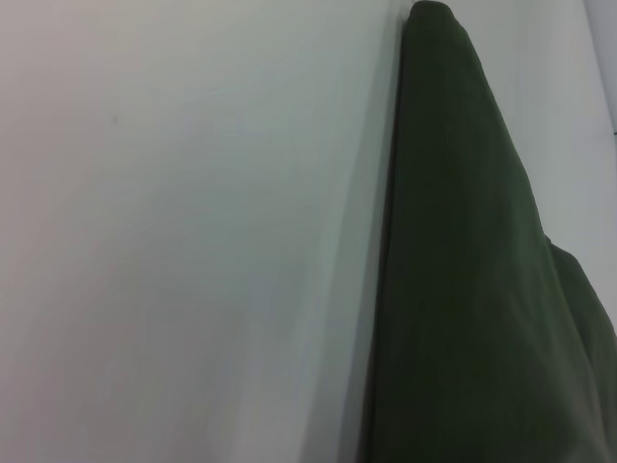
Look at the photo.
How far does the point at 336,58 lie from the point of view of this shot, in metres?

0.219 m

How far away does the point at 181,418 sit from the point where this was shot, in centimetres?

13.5 cm

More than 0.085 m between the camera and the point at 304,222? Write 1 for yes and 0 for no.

1

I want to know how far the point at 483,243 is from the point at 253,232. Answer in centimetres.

8.6 cm

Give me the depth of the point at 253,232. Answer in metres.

0.165 m

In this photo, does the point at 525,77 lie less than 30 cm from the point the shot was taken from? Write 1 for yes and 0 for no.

0

